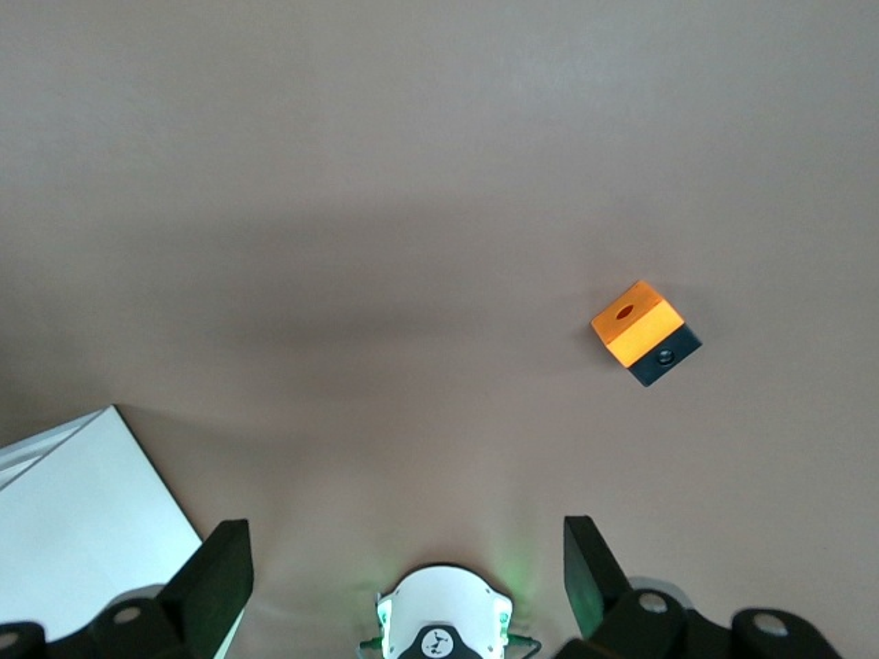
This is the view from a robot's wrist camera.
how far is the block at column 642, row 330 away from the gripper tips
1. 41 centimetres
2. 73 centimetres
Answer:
1. 41 centimetres
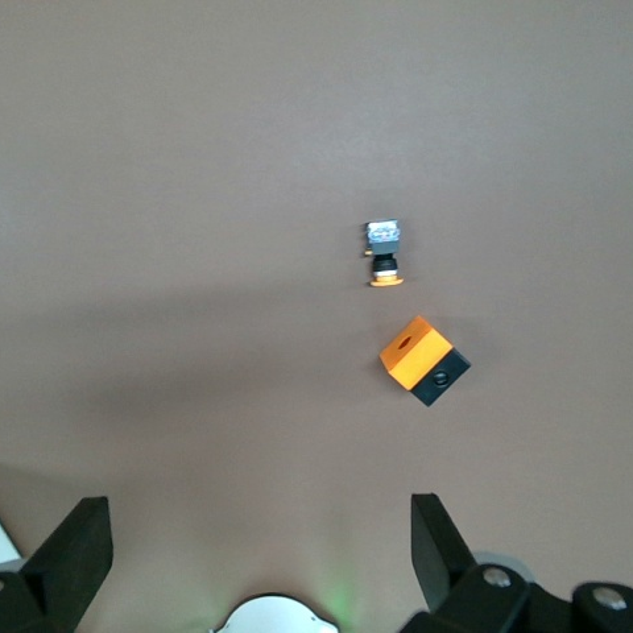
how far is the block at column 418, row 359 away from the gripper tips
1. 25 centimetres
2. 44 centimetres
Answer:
2. 44 centimetres
